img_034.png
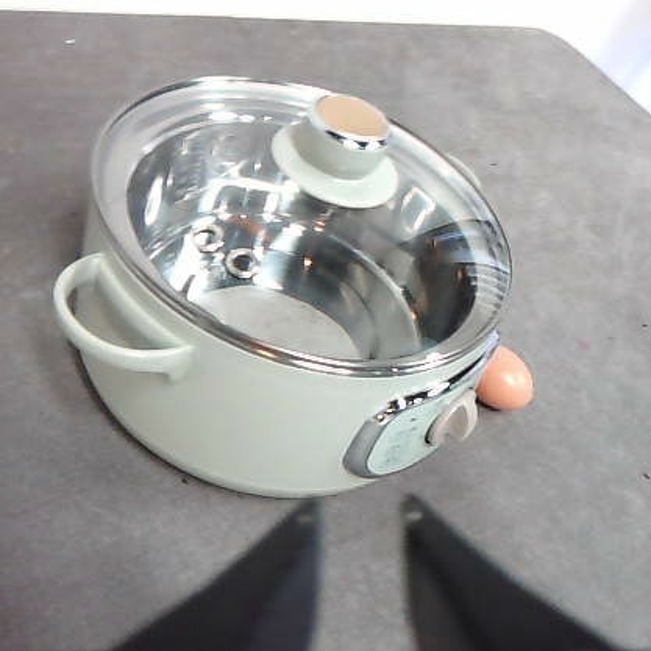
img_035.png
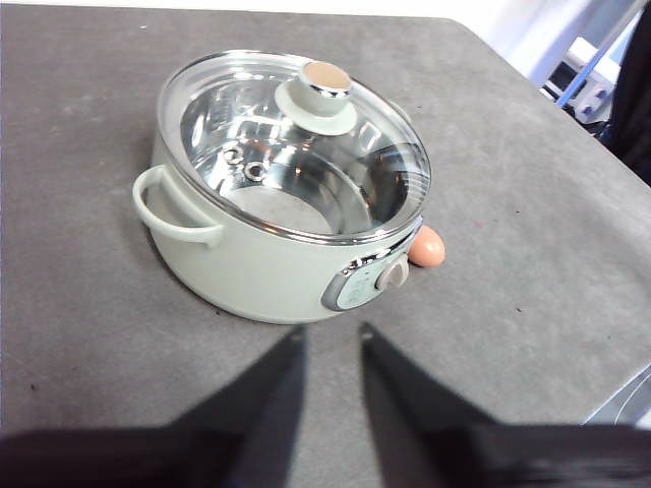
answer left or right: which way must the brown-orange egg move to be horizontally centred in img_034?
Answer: Left
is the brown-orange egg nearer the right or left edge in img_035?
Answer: Right
